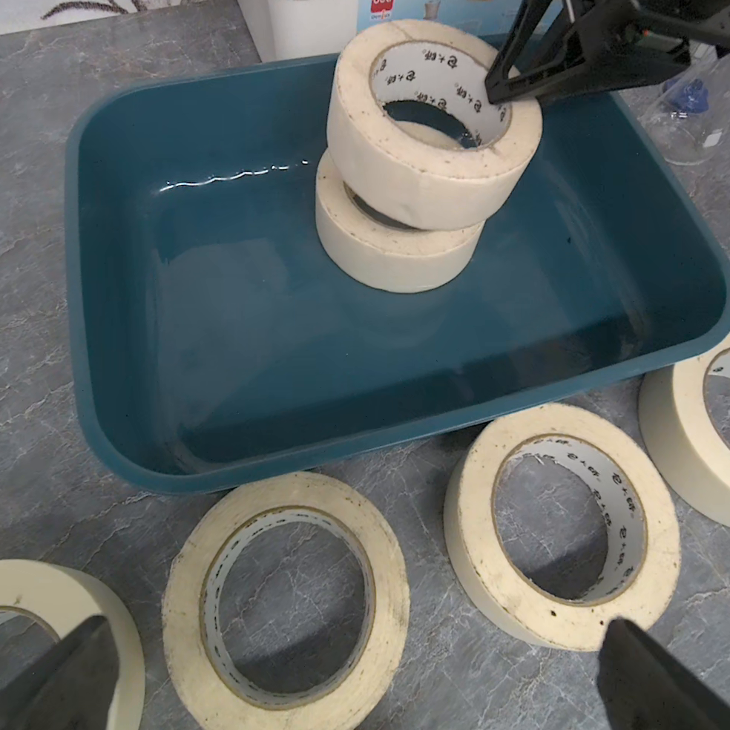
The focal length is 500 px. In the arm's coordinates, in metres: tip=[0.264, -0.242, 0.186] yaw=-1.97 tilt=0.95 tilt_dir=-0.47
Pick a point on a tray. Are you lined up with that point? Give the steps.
Tray: pixel (282, 356)
Spot straight below the gripper: (320, 639)
Error right in the image ≈ -0.027 m
Error up in the image ≈ 0.148 m
Image right, in the arm's axes = (cos(yaw), sin(yaw)) = (cos(-1.97), sin(-1.97)) = (-0.389, -0.921)
Image up, in the arm's axes = (-sin(yaw), cos(yaw)) = (0.921, -0.389)
Move = error right × image right + error up × image up = -0.027 × (-0.389, -0.921) + 0.148 × (0.921, -0.389) = (0.147, -0.033) m
Goal = tip + move = (0.264, -0.242) + (0.147, -0.033) = (0.411, -0.275) m
Distance to move = √(0.147² + (-0.033)²) = 0.151 m
Lined up (within 0.02 m)? 0.151 ≥ 0.02, so no
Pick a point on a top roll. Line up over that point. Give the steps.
Top roll: pixel (421, 156)
Spot straight below the gripper: (320, 639)
Error right in the image ≈ 0.045 m
Error up in the image ≈ 0.212 m
Image right, in the arm's axes = (cos(yaw), sin(yaw)) = (cos(-1.97), sin(-1.97)) = (-0.389, -0.921)
Image up, in the arm's axes = (-sin(yaw), cos(yaw)) = (0.921, -0.389)
Move = error right × image right + error up × image up = 0.045 × (-0.389, -0.921) + 0.212 × (0.921, -0.389) = (0.178, -0.124) m
Goal = tip + move = (0.264, -0.242) + (0.178, -0.124) = (0.442, -0.366) m
Distance to move = √(0.178² + (-0.124)²) = 0.217 m
Lined up before the move (within 0.02 m)? 0.217 ≥ 0.02, so no
